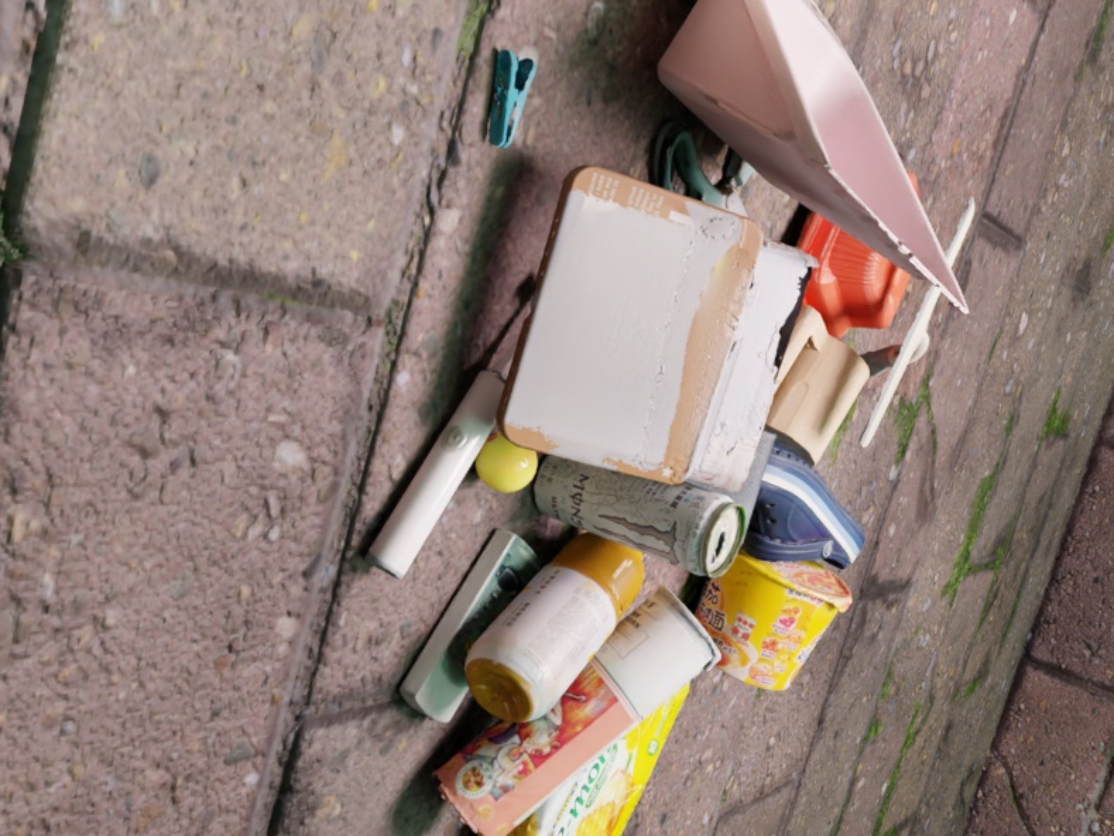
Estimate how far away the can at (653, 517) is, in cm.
91.3
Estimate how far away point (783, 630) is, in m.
1.16
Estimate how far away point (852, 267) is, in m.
1.17
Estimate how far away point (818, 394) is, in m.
1.14
